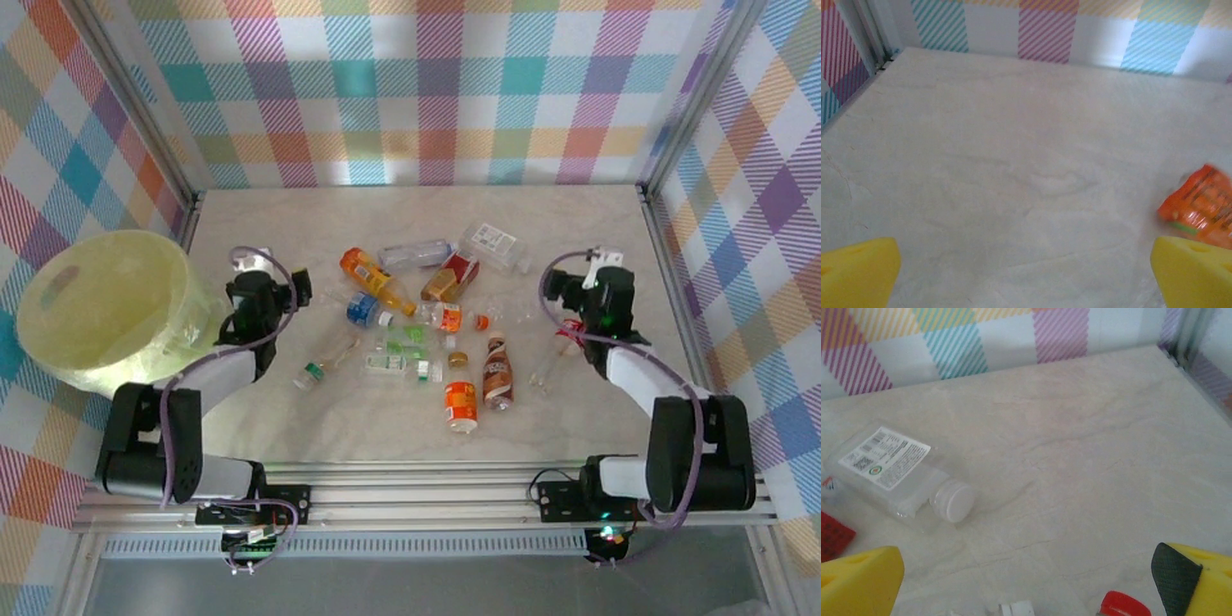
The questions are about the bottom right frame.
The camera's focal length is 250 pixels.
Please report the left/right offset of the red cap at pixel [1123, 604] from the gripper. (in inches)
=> Right 2.4in
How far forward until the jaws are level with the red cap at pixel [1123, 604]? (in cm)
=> 3.5cm
